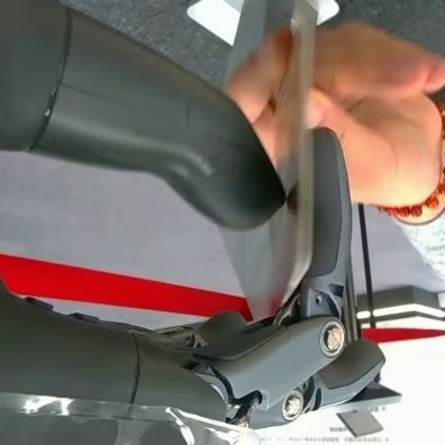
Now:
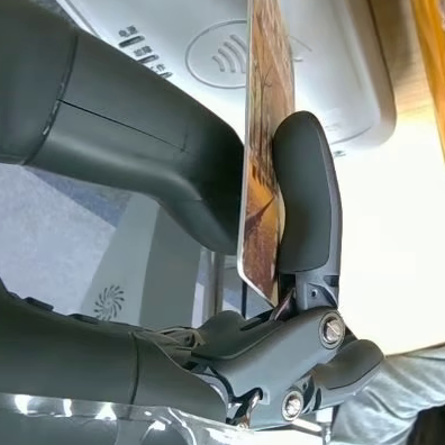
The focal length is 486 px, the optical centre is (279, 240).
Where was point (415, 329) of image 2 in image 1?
out of view
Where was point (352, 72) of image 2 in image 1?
out of view
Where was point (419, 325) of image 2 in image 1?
out of view
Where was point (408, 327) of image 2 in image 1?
out of view
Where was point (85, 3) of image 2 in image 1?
out of view
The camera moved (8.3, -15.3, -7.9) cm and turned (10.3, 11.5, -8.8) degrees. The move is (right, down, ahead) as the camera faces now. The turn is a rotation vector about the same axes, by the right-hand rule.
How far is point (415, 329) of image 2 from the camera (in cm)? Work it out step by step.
Same point in image 1: out of view, so can't triangulate
Estimated depth ~ 56.1 cm
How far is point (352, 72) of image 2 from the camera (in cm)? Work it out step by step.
Same point in image 1: out of view, so can't triangulate
Estimated depth ~ 17.2 cm
